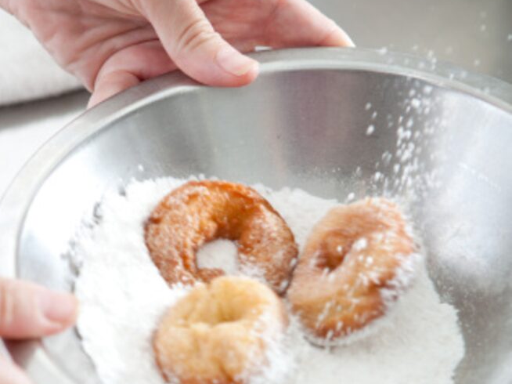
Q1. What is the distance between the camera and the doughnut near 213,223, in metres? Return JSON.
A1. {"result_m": 0.816}

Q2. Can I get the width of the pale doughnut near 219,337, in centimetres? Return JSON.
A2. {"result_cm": 6.6}

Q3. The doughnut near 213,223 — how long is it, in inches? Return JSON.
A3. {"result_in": 3.1}

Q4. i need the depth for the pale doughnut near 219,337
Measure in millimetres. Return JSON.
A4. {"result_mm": 740}

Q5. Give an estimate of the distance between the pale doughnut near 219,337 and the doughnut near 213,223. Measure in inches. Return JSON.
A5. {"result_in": 3.9}

